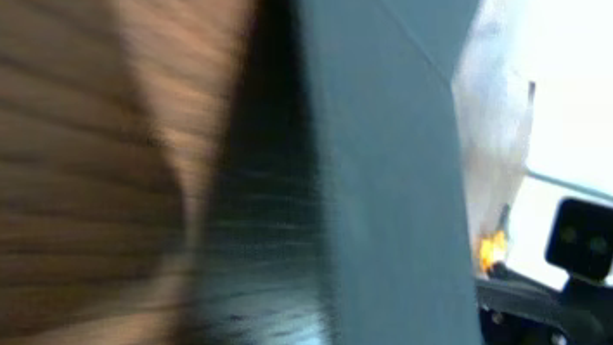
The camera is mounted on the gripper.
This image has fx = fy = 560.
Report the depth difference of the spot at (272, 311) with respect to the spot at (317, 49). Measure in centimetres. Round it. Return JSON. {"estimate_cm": 7}
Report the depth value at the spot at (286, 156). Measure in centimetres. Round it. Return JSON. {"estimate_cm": 15}
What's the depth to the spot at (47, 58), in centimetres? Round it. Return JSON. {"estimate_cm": 7}
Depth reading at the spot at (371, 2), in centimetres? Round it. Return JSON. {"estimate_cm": 15}
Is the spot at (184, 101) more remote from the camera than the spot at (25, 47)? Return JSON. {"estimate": true}
